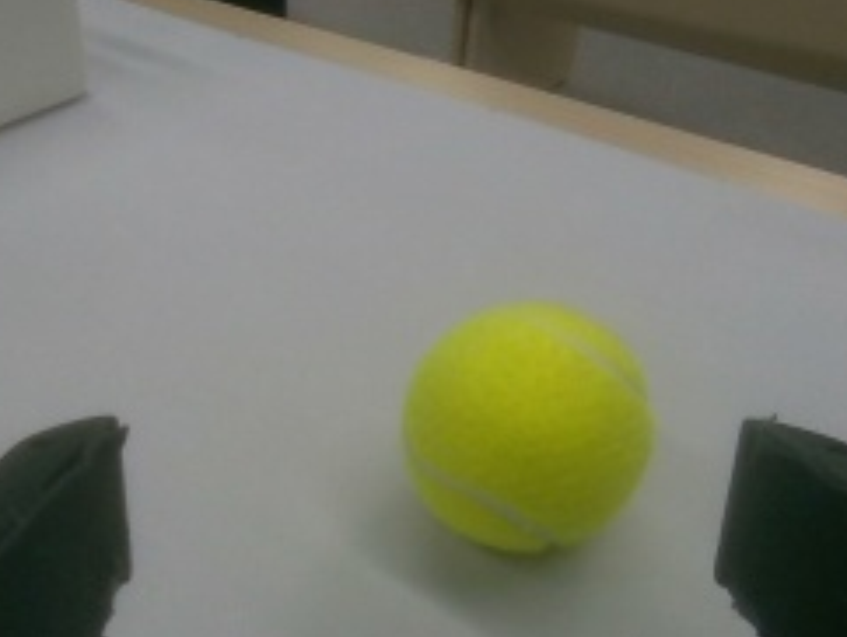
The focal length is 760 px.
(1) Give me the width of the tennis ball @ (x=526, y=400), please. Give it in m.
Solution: About 0.063m
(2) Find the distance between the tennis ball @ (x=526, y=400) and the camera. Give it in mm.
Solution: About 183mm
